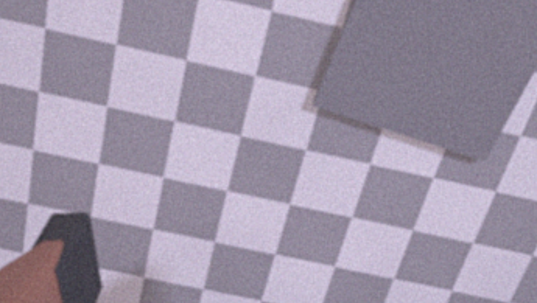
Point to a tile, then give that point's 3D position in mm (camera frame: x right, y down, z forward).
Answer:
[439,43], at (44, -28, 169)

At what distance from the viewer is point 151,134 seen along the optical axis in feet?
0.614

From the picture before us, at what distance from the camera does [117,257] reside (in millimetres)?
209

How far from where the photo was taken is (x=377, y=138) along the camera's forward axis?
0.186m

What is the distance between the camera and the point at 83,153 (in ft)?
0.627

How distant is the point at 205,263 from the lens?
8.24 inches

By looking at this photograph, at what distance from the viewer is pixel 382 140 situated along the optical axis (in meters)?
0.186

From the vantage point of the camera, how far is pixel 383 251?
0.205 metres
